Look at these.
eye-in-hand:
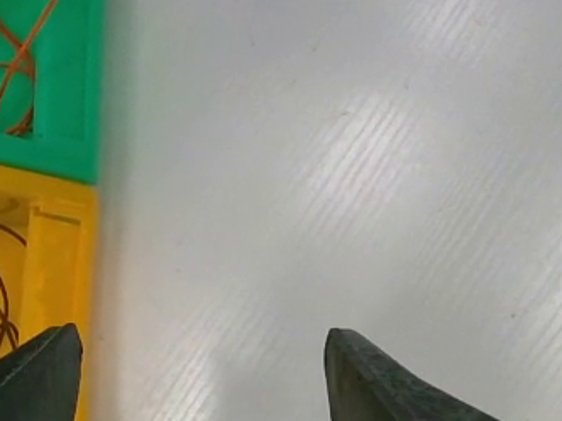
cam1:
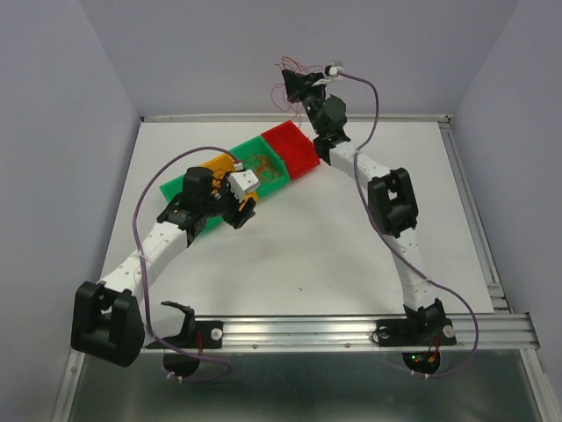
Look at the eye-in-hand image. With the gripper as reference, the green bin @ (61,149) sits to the left.
